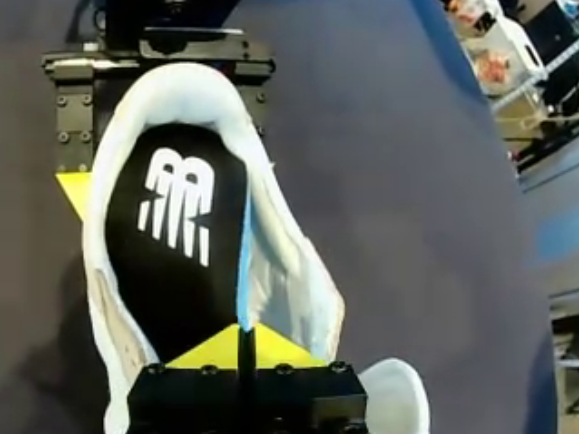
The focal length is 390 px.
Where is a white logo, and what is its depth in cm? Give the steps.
Position in the image: (182, 180)
Endpoints: (172, 249), (179, 154)
Size in pixels = √((179 − 172)² + (249 − 154)²) = 95 px
Real size ≈ 3.8 cm
Depth = focal length × real size / size in pixels = 390 × 3.8 / 95 = 15.6 cm
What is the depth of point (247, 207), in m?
0.154
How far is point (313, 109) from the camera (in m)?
0.310
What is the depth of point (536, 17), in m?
1.696
